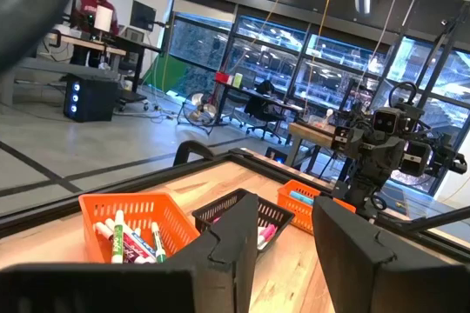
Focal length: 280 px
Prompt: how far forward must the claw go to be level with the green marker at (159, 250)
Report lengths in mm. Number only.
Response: 176

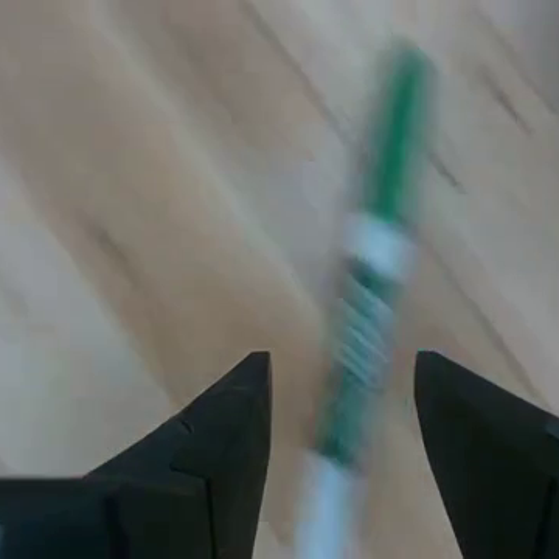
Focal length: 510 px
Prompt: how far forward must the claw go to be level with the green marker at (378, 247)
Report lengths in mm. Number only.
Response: 35

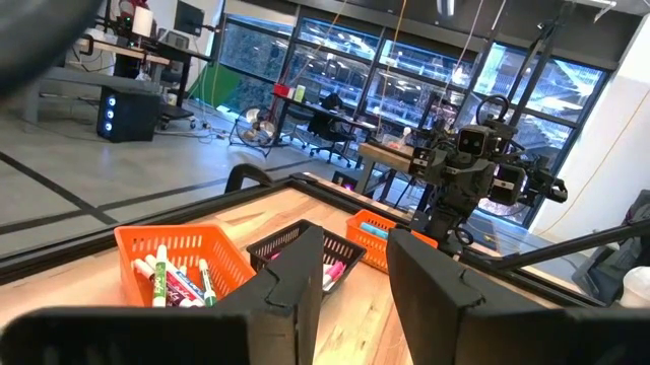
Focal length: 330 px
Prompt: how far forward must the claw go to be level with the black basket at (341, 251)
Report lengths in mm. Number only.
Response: 333

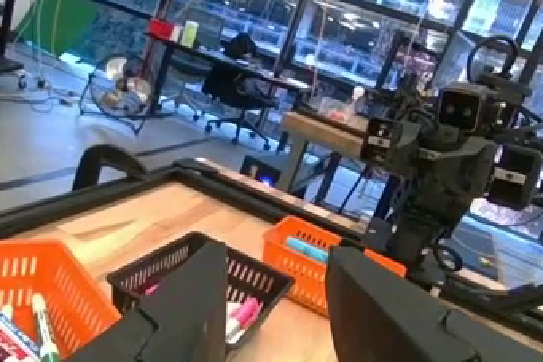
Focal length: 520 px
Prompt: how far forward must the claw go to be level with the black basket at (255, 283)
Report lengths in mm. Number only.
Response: 333

